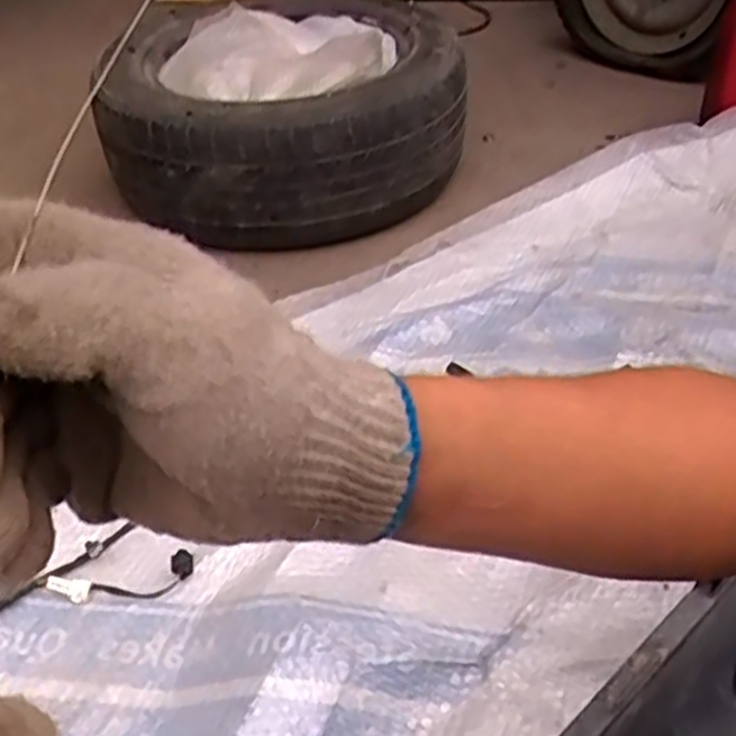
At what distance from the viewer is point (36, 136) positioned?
1.52 m

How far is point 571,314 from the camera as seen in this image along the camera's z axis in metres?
1.05

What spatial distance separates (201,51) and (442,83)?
395 mm

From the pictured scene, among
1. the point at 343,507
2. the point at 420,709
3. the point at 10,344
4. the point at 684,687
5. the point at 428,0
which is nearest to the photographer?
the point at 10,344

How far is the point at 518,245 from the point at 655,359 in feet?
1.04

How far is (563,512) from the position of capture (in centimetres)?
28.2

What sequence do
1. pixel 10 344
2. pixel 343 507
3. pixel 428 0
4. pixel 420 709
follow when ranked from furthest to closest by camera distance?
pixel 428 0, pixel 420 709, pixel 343 507, pixel 10 344

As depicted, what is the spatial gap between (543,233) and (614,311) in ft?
0.77

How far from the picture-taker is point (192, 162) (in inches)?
44.52

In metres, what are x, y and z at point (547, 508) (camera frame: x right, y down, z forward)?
(0.063, 0.049, 0.279)

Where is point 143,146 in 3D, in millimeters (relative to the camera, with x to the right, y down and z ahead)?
(-326, -321, 1153)

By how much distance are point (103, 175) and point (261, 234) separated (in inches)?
14.07

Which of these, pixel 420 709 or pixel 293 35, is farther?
pixel 293 35

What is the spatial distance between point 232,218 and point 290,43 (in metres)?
0.33

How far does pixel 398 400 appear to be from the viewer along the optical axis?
24.5cm

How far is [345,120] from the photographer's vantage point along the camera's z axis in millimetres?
1109

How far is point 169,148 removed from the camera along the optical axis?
3.708 feet

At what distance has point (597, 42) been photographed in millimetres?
1802

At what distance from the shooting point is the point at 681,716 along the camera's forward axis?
60.2 centimetres

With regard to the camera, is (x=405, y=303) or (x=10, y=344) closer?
(x=10, y=344)

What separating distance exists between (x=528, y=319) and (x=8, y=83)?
1.39 m

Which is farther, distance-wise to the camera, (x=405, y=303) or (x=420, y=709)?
(x=405, y=303)

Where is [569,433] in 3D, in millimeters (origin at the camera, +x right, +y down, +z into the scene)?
(70, 23, 278)
